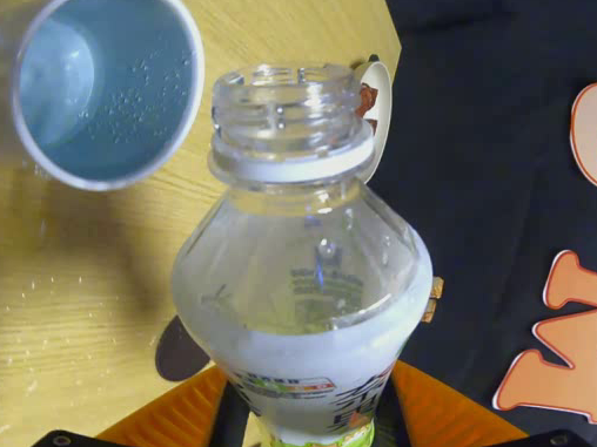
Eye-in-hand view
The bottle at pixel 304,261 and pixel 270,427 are 9.0 centimeters apart.
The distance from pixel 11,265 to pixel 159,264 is 15.0 centimeters.
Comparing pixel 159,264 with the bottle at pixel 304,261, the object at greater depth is pixel 159,264.
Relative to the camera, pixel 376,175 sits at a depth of 76.0 centimeters.
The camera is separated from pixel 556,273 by 57.5 centimeters.
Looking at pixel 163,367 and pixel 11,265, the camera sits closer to pixel 11,265.
